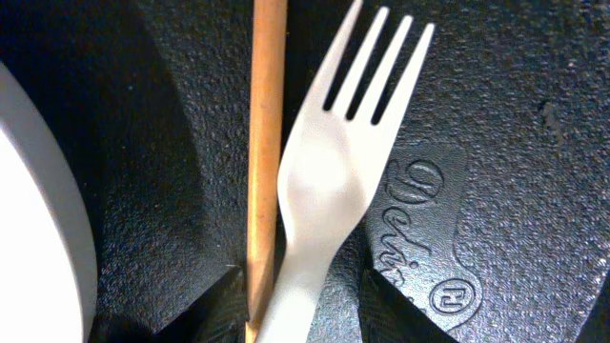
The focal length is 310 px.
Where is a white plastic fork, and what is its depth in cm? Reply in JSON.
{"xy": [337, 147], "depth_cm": 8.1}
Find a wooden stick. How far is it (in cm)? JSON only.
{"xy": [265, 91], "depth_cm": 7.4}
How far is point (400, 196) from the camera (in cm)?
8.5
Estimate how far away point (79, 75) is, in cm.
7.6
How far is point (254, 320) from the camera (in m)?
0.091
